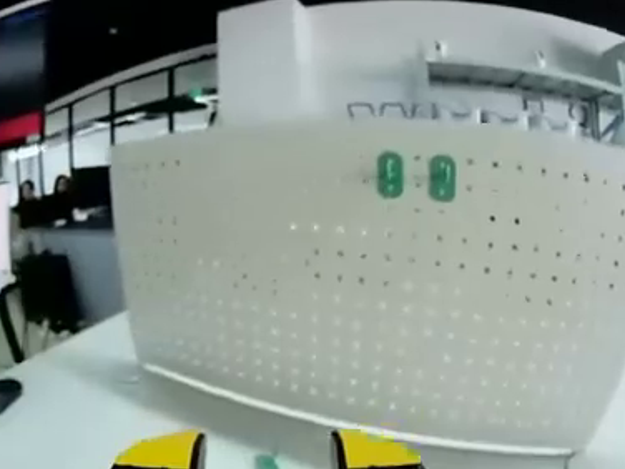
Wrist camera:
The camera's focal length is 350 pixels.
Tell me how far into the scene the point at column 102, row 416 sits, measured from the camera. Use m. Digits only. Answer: 0.376
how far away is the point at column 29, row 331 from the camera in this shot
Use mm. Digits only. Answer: 2031
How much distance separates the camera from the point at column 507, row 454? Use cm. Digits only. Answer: 33.0
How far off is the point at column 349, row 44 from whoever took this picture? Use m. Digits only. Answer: 2.645
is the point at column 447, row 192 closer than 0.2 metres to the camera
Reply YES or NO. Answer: NO
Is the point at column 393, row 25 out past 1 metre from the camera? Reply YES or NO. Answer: YES
